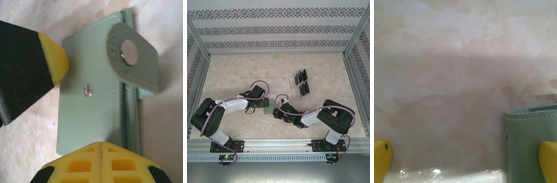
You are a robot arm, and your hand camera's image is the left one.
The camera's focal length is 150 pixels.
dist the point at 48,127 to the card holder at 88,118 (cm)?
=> Just about 9.1 cm.
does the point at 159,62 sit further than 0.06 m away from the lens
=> yes
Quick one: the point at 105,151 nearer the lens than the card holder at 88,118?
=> yes
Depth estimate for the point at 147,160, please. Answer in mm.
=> It's about 67 mm away.
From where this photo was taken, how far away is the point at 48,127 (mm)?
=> Somewhere near 179 mm.
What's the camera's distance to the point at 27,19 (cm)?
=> I'd estimate 28.1 cm.
